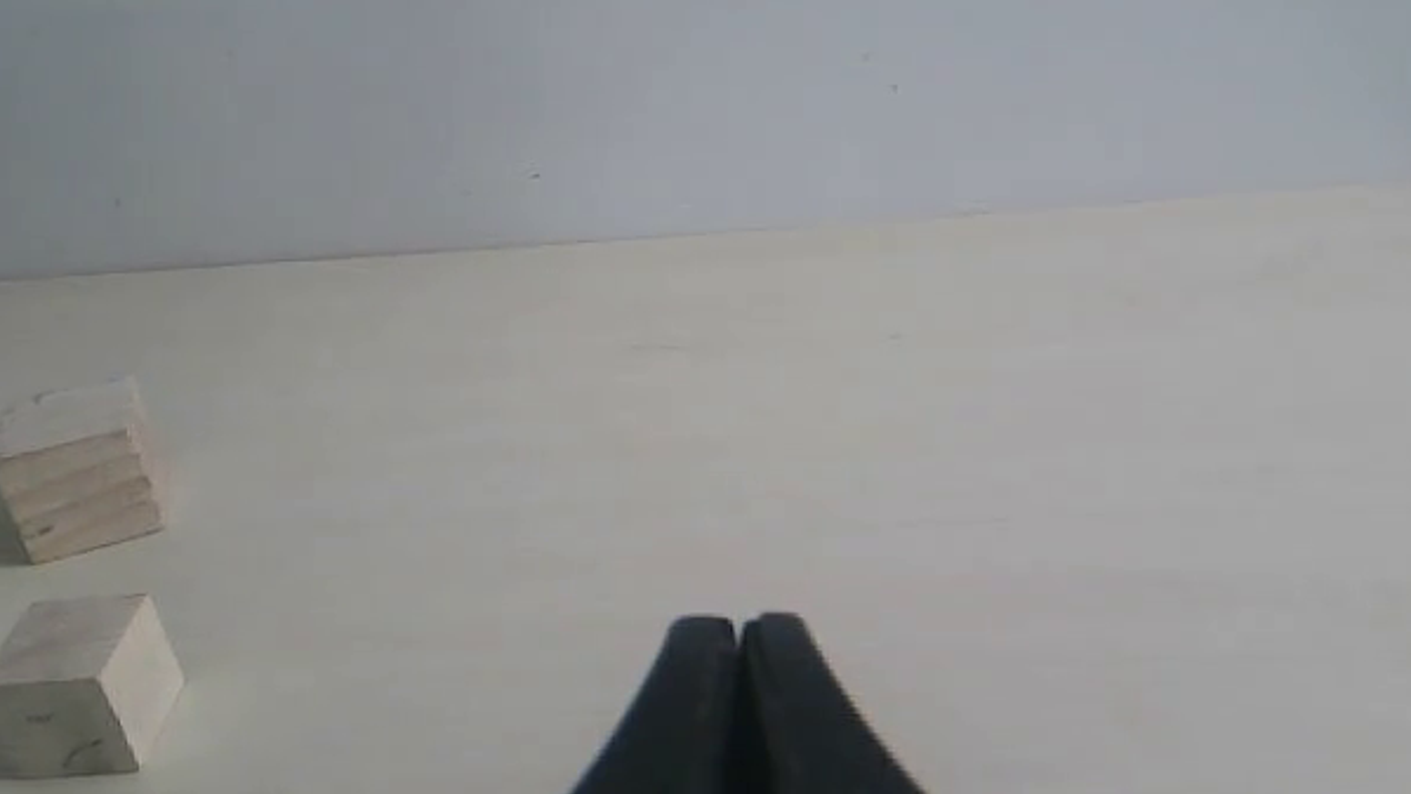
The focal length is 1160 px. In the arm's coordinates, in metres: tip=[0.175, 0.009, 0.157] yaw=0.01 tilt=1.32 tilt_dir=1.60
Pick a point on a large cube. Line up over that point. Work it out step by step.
Large cube: at (81, 684)
Where the gripper would land: below the picture
Offset right in the picture ≈ -0.201 m
Offset up in the picture ≈ 0.156 m
Picture right, in the arm's axes = (cos(yaw), sin(yaw)) = (cos(0.01), sin(0.01)) = (1.000, 0.010)
Picture up, in the arm's axes = (-sin(yaw), cos(yaw)) = (-0.010, 1.000)
Move = offset right × picture right + offset up × picture up = -0.201 × (1.000, 0.010) + 0.156 × (-0.010, 1.000) = (-0.203, 0.154) m
Target = tip + move = (0.175, 0.009) + (-0.203, 0.154) = (-0.028, 0.163) m
Distance to move = √((-0.203)² + 0.154²) = 0.255 m
Lined up before moving (within 0.02 m)? 0.255 ≥ 0.02, so no
